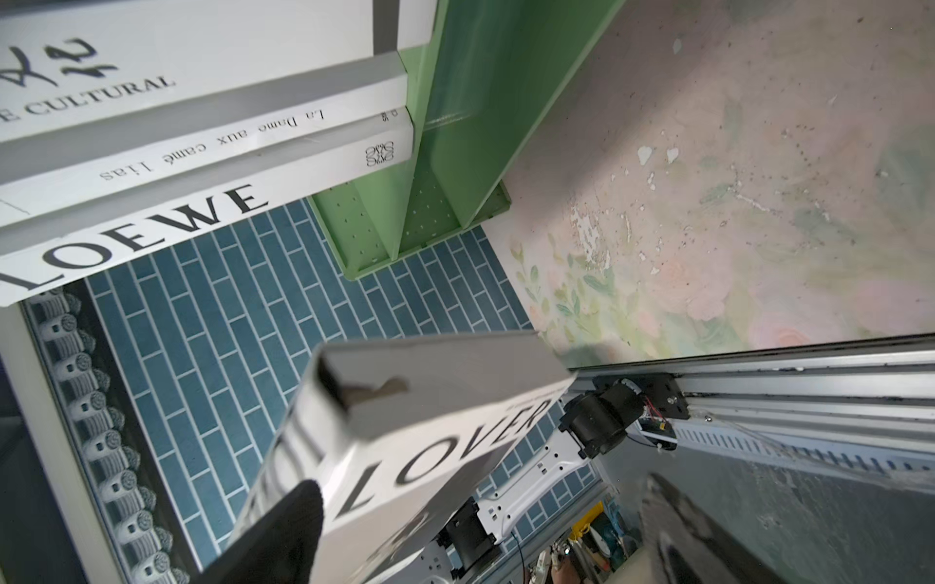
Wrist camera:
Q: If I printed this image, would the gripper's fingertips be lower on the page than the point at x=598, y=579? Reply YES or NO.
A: NO
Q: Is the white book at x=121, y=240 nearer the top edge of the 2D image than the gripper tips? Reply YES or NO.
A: YES
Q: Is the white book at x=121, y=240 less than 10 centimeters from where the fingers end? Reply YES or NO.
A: NO
